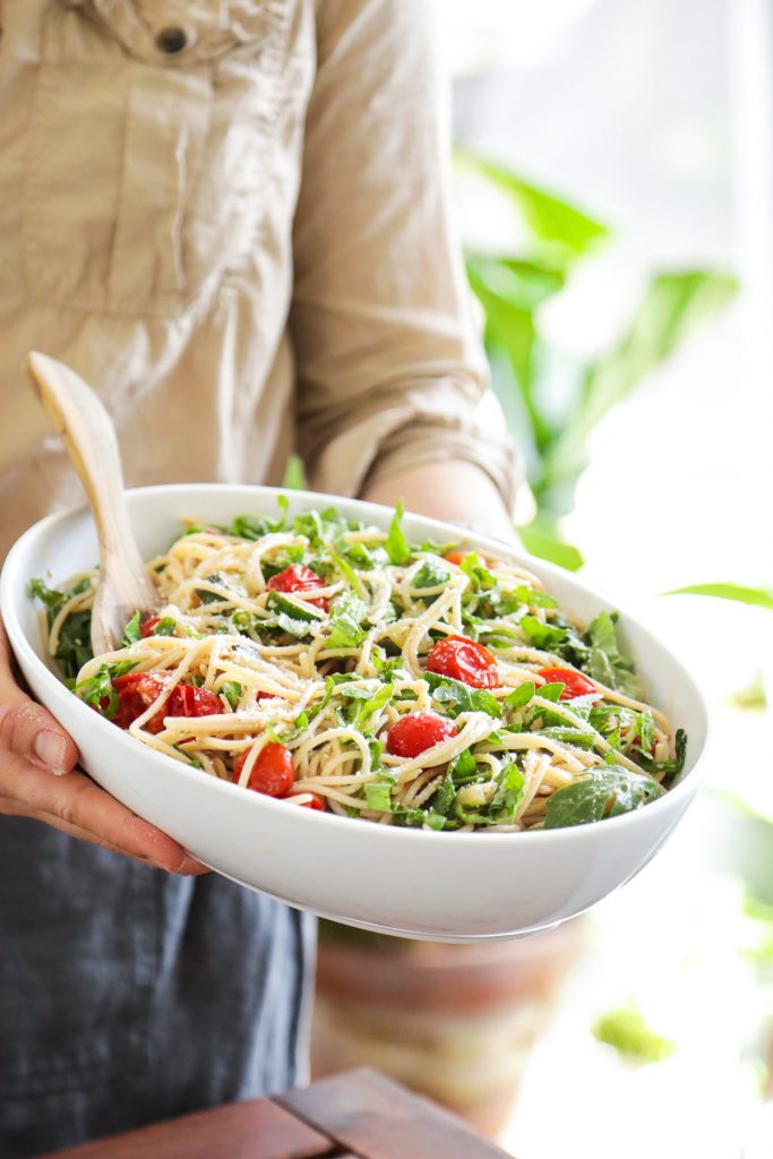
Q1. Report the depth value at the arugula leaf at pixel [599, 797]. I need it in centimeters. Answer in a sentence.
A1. Along the camera's viewing axis, the arugula leaf at pixel [599, 797] is 74.2 cm out.

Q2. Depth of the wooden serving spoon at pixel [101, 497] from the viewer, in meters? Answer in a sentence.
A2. The estimated depth of the wooden serving spoon at pixel [101, 497] from the camera is 0.884 m.

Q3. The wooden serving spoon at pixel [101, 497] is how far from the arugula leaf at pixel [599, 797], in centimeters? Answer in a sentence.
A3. distance from the arugula leaf at pixel [599, 797] to the wooden serving spoon at pixel [101, 497] is roughly 28.7 cm

